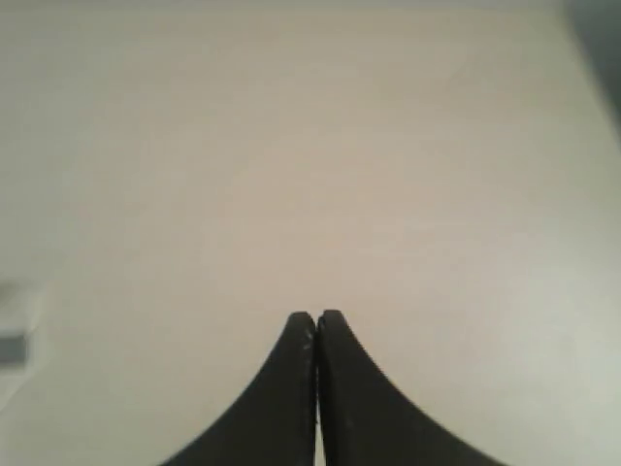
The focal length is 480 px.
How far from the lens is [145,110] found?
0.445 meters

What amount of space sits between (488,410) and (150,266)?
0.294 metres

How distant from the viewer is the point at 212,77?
0.470 metres

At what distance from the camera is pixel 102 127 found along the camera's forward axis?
0.433 metres

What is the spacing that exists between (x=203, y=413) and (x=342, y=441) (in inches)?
12.70

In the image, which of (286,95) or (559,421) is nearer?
(559,421)

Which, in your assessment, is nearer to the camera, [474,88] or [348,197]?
[348,197]

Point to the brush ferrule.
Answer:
(13, 346)

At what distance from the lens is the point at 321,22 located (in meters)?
0.513

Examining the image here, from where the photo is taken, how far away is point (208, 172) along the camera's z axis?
429 mm

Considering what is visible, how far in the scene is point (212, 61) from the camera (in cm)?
47.7

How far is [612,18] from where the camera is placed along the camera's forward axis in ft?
1.859

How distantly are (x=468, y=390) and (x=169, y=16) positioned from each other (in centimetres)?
44.7

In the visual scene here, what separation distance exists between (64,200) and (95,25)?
0.189 metres

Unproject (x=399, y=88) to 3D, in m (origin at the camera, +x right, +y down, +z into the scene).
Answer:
(0.093, -0.130, 0.493)

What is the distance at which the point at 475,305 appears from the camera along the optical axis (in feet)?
1.355

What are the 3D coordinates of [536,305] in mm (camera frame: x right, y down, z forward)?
(198, 78, 419)

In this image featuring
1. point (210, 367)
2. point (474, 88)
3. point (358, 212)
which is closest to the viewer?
point (210, 367)
